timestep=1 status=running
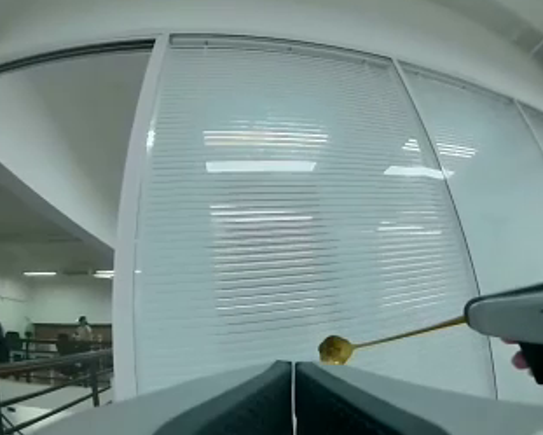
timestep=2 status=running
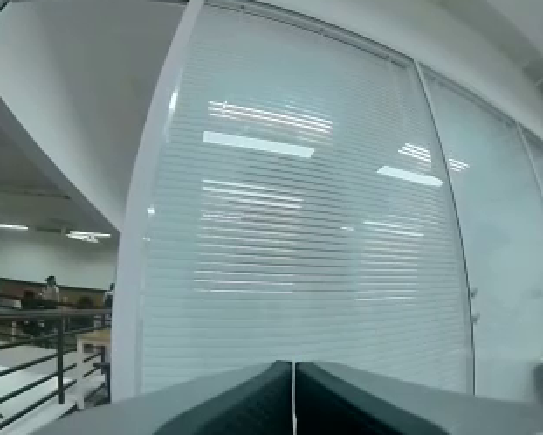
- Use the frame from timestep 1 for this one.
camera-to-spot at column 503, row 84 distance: 1403 mm
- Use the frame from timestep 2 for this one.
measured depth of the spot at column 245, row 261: 647 mm
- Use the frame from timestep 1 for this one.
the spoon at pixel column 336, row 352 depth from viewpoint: 206 mm
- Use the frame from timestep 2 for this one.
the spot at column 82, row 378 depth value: 2163 mm
